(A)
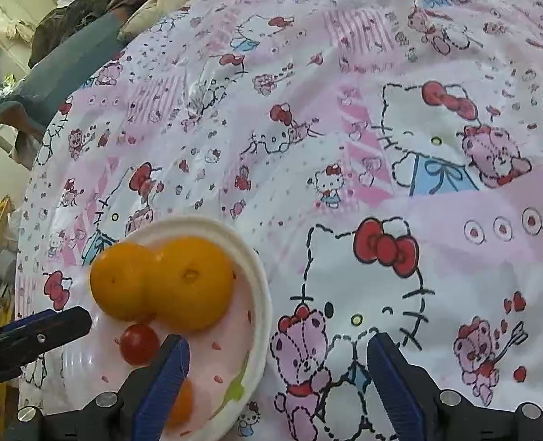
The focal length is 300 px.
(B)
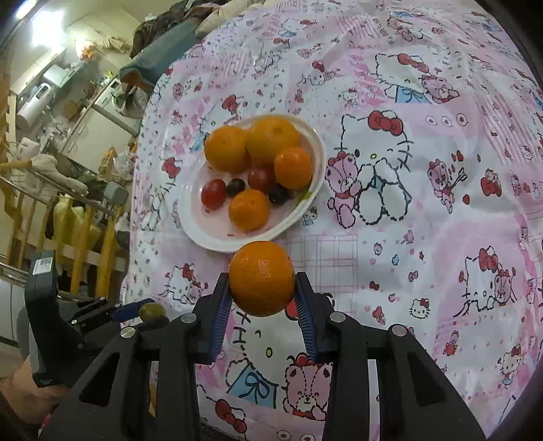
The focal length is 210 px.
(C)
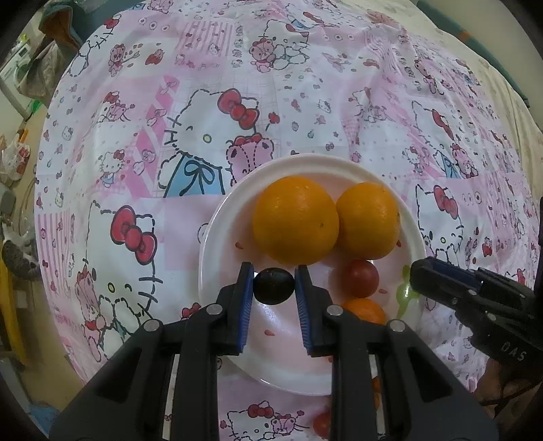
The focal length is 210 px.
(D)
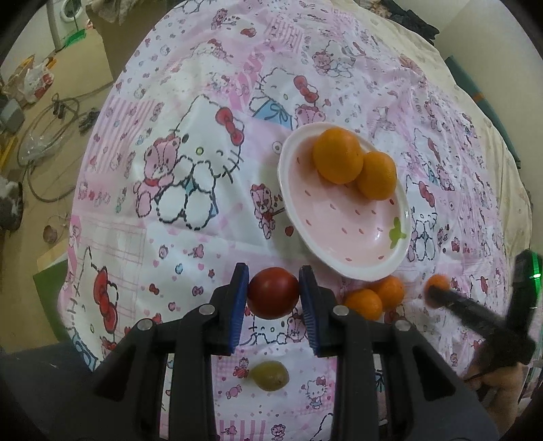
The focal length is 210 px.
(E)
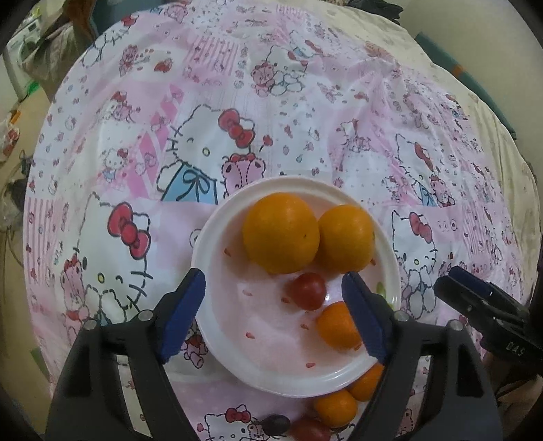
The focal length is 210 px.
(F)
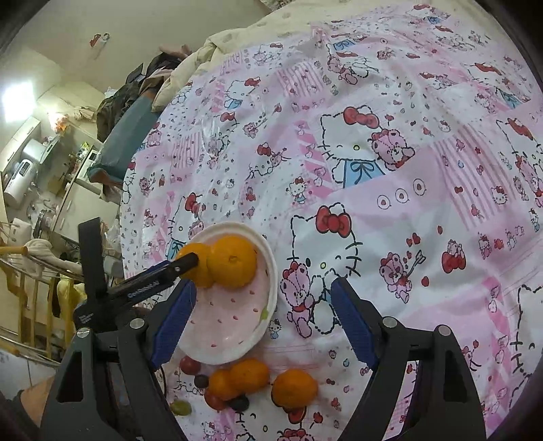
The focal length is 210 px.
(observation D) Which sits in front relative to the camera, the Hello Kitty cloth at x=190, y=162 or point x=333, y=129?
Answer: The Hello Kitty cloth at x=190, y=162 is in front.
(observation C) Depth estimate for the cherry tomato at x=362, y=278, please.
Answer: The camera is 14.8 centimeters from the cherry tomato at x=362, y=278.
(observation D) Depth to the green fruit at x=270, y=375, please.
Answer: Close to 13.5 centimeters.
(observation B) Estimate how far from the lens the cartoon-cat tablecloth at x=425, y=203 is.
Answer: I'd say 14.5 centimeters.
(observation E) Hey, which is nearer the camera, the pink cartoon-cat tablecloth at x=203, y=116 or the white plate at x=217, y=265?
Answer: The white plate is the nearer one.
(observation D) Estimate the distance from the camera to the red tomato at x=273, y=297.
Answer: Its depth is about 10.8 centimeters.
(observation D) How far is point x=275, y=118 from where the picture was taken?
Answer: Maybe 23.3 centimeters.
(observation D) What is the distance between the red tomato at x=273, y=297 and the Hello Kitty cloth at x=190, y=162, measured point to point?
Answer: It's about 13.4 centimeters.
